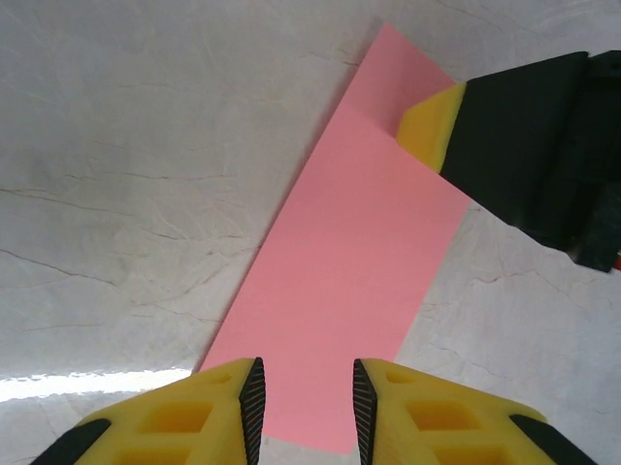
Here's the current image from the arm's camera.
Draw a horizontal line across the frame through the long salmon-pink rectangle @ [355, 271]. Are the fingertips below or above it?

below

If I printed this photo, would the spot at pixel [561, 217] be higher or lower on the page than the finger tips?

higher

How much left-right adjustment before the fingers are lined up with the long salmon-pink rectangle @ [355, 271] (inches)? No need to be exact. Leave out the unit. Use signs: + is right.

+1

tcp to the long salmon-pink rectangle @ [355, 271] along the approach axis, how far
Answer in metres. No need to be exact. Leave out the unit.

0.10

